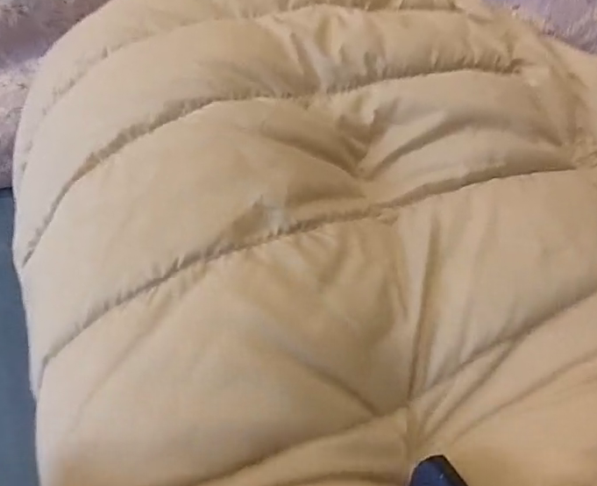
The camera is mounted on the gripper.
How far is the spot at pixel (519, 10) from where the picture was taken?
I'd say 33.8 cm.
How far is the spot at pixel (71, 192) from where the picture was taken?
I'd say 14.0 cm.
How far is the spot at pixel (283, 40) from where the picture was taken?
I'd say 17.0 cm.
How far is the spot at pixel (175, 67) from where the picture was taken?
I'd say 15.7 cm.
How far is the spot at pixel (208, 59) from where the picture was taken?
I'd say 15.9 cm.
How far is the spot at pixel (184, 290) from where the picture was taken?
I'd say 11.3 cm.
